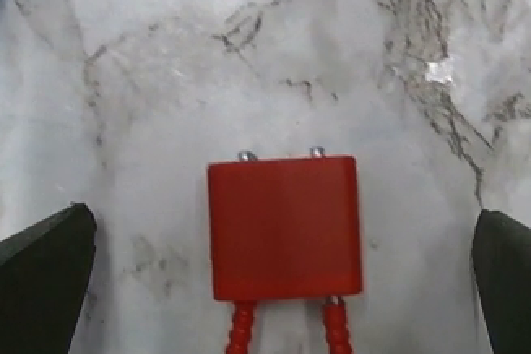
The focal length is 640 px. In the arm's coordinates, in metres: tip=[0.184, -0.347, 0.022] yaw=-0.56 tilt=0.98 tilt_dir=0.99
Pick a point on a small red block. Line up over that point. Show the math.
Small red block: pixel (284, 215)
Going straight down, the gripper lands at: (282, 229)
Offset right in the picture: about 0.001 m
Offset up in the picture: about 0.003 m
Picture right, in the arm's axes = (cos(yaw), sin(yaw)) = (cos(-0.56), sin(-0.56)) = (0.847, -0.531)
Picture up, in the arm's axes = (-sin(yaw), cos(yaw)) = (0.531, 0.847)
Move = offset right * picture right + offset up * picture up = 0.001 * (0.847, -0.531) + 0.003 * (0.531, 0.847) = (0.002, 0.002) m
Goal = tip + move = (0.184, -0.347) + (0.002, 0.002) = (0.186, -0.345) m
Length of the move = sqrt(0.002^2 + 0.002^2) = 0.003 m
Lined up to begin with (within 0.02 m)? 0.003 < 0.02, so yes
